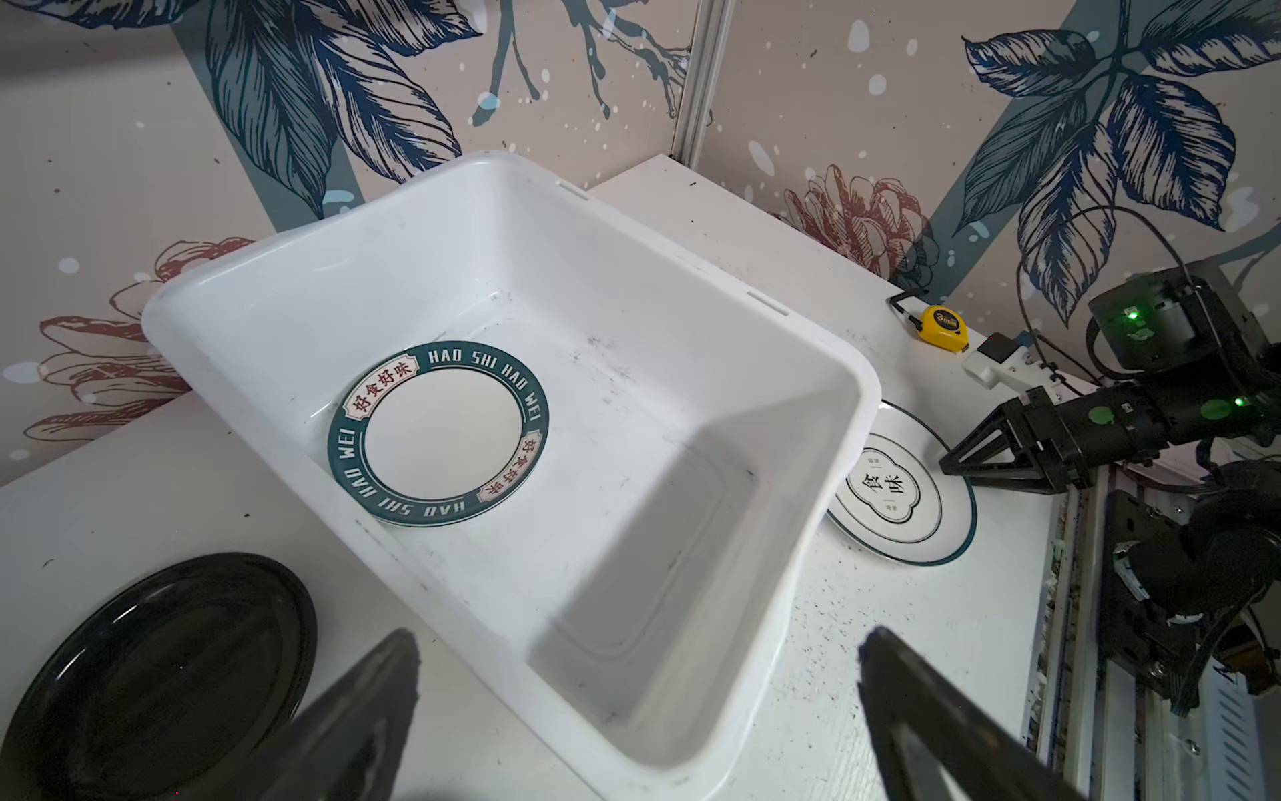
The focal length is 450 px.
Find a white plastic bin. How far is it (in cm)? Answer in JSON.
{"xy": [607, 596], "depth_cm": 35.8}
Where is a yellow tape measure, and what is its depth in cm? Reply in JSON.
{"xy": [941, 326], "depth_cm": 59.6}
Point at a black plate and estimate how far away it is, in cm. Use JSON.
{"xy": [180, 674], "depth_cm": 29.0}
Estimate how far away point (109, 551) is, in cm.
32.8
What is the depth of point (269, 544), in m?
0.35
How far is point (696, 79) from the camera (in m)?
0.76
